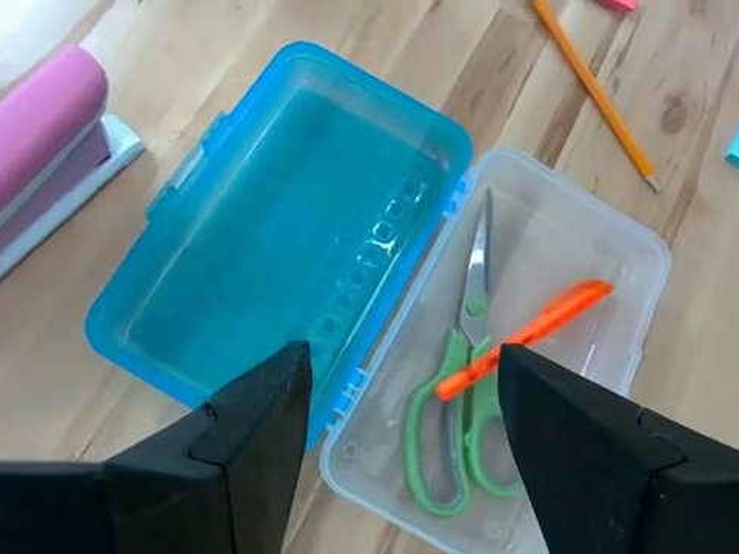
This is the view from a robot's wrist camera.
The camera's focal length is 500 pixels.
Can you tell me whether the surface at (444, 511) or the surface at (416, 165) is closer to the camera?
The surface at (444, 511)
For this photo, is the surface at (88, 334) or the surface at (584, 136) closer to the camera?
The surface at (88, 334)
Could you work out the distance between the surface at (416, 165) and the surface at (88, 334)? In cm, please. No need to be exact.
22 centimeters
Along the viewing direction, how far away is the surface at (662, 297)? In cm, please. No need to be exact.
34 centimeters
What depth would a depth sensor at the camera report for the surface at (377, 33)? In cm, please. No need to be exact.
36 centimeters
Need depth of the surface at (684, 120) from the camera. In cm, please. No need to be exact.
38 centimeters
What's the straight distance from the surface at (444, 511) over to the surface at (584, 136)? In cm, please. No need to be exact.
27 centimeters
Using depth, how far is the surface at (662, 297) from the surface at (377, 33)? In cm, please. No need to be exact.
27 centimeters
